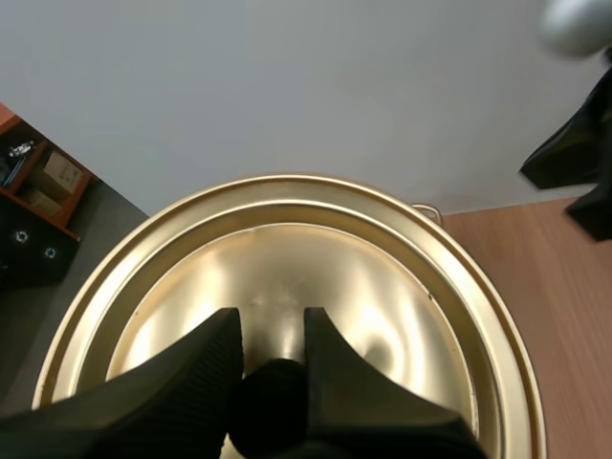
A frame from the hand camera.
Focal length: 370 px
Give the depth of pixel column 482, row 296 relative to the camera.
I'd estimate 12.4 centimeters.
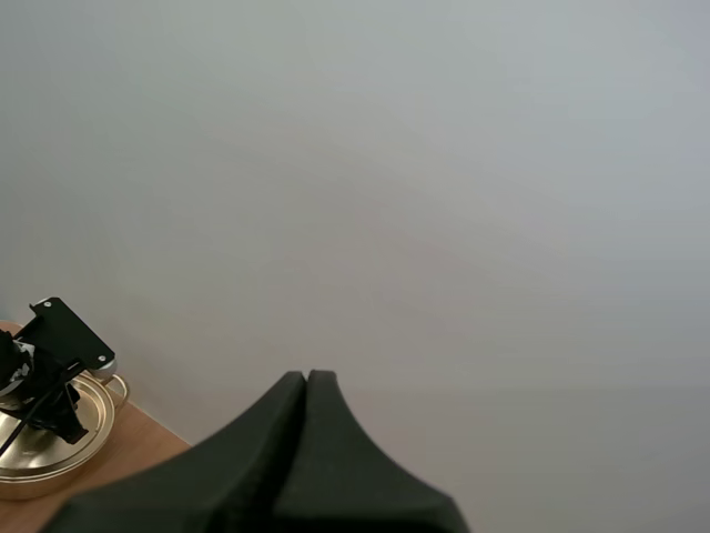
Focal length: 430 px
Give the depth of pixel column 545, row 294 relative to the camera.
I'd estimate 42.8 centimeters.
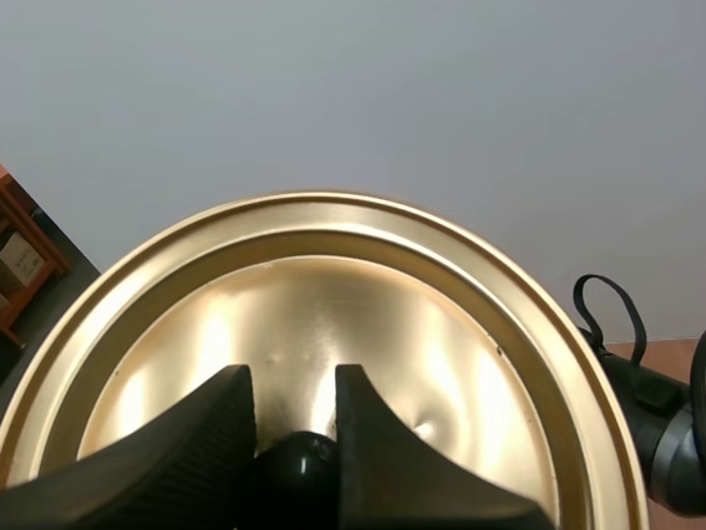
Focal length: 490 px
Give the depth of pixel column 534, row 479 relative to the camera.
I'd estimate 12.8 centimeters.
